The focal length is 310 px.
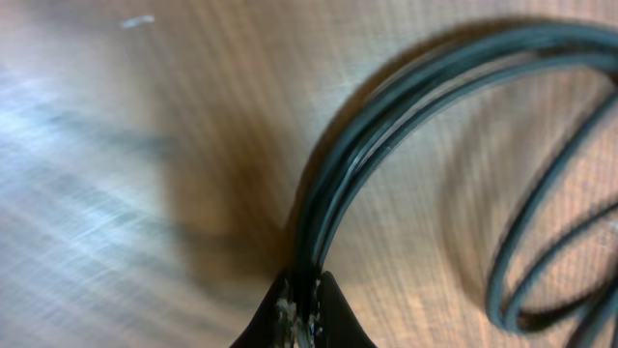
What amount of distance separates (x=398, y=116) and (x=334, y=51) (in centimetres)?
2.3

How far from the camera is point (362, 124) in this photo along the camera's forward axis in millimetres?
79

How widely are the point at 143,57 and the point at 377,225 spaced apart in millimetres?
74

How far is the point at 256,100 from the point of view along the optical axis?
73 mm

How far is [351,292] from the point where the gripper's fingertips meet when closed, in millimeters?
17

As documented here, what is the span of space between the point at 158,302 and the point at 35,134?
0.170ft

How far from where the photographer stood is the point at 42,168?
6.8 cm

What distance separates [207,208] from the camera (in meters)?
0.081

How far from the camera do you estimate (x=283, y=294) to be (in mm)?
75

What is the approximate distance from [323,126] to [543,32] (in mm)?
61

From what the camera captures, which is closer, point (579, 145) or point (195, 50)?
point (195, 50)

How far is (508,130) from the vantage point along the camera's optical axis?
0.091 metres

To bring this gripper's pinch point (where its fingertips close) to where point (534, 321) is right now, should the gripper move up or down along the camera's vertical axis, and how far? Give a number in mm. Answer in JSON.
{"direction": "down", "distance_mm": 29}

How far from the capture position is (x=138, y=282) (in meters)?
0.084

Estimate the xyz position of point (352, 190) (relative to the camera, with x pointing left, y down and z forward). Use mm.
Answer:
(-12, 4, 86)

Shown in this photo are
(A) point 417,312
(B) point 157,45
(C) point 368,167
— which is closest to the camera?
(B) point 157,45

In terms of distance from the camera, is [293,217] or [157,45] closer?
[157,45]

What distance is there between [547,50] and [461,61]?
0.026 m

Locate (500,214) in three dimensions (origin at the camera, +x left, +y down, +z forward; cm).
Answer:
(-6.3, 1.3, 10.3)

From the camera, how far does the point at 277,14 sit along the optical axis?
0.067 metres

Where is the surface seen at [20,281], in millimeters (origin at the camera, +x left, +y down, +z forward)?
(72, 26, 77)

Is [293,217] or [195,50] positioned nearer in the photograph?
[195,50]

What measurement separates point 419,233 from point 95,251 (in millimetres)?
91

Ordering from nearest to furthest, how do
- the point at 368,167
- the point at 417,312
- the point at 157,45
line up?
the point at 157,45, the point at 368,167, the point at 417,312

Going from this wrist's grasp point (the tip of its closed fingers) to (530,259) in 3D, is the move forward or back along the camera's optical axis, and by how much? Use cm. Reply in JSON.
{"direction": "forward", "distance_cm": 2.1}

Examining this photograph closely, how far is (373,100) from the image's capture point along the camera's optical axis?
0.078 metres

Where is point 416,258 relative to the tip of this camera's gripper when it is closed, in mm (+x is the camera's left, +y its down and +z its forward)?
(-36, -6, 8)
